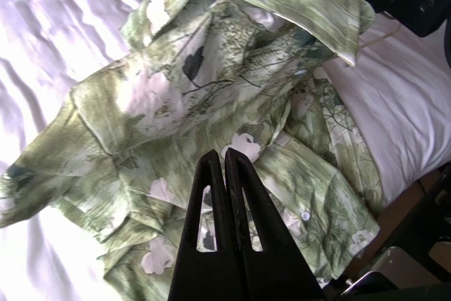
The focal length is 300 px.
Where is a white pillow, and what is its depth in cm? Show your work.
Pixel: (404, 99)
Edges: (375, 44), (433, 168)
Apparent size = sqrt((433 - 375)^2 + (168 - 44)^2) = 137 px
Actual size: about 24.5 cm
Distance from the camera = focal length * actual size / apparent size = 300 * 24.5 / 137 = 53.6 cm
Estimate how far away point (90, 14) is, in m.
0.44
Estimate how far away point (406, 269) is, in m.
0.40
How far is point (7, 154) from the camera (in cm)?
35.5
